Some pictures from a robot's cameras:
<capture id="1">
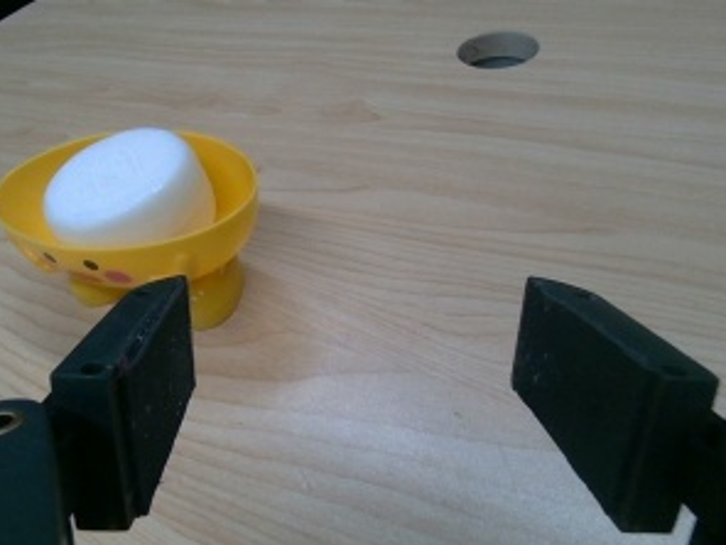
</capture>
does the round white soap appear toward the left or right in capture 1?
left

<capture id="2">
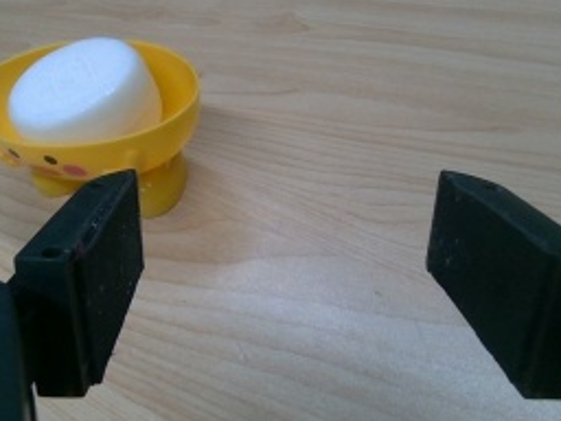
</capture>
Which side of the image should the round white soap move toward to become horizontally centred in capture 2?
right

